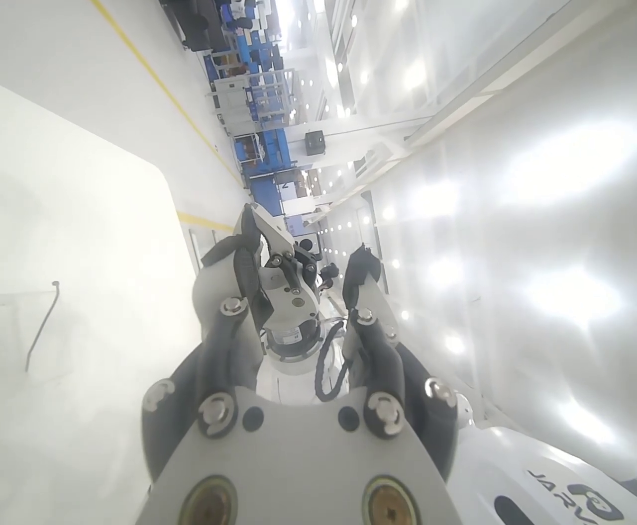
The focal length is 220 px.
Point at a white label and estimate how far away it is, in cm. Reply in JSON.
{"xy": [292, 336], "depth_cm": 22.1}
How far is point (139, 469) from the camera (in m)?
0.341
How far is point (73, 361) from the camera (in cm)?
28.5
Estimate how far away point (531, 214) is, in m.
3.208
